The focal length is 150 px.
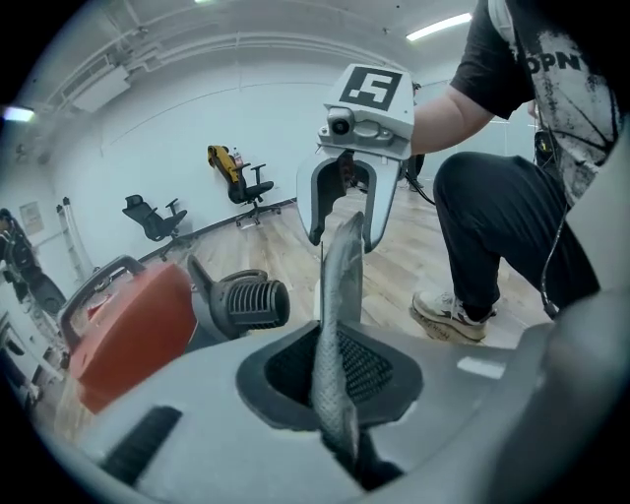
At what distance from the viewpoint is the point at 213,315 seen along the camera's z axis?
13.3cm

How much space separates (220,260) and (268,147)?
6.699 ft

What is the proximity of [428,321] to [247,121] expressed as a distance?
10.147 feet

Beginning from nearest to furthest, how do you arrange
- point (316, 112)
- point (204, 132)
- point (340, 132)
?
point (340, 132), point (204, 132), point (316, 112)

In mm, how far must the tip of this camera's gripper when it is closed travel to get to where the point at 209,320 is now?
134

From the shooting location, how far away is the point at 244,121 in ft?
5.887

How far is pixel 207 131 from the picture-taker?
63.28 inches

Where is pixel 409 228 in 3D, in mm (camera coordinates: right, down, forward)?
(696, -150, 1046)

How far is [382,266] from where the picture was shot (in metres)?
0.750

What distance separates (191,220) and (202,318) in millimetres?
2809

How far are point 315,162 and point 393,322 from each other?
1.827 ft

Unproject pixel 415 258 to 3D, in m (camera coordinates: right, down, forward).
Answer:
(0.540, 0.058, 0.745)

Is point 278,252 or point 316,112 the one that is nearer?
point 278,252

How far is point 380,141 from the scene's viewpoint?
4.99 inches

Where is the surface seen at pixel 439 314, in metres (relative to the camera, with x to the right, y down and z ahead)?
(0.418, 0.231, 0.407)

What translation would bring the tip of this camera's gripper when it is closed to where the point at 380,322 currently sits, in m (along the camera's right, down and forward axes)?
(0.215, 0.217, 0.375)

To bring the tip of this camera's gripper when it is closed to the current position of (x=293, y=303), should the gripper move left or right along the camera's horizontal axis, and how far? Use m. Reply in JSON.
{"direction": "left", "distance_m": 0.123}

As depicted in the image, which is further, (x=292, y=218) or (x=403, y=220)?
(x=292, y=218)

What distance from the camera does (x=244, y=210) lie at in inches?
93.75

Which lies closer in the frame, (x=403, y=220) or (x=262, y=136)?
(x=403, y=220)

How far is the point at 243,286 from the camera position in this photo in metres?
0.149

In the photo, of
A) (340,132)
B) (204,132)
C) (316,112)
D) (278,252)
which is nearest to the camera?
(340,132)

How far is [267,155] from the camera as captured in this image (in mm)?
2179

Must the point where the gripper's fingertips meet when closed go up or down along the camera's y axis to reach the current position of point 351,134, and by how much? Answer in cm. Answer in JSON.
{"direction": "up", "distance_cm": 17.2}

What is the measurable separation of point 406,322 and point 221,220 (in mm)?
2786

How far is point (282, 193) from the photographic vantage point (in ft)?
8.393

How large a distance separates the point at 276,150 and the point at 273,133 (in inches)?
11.56
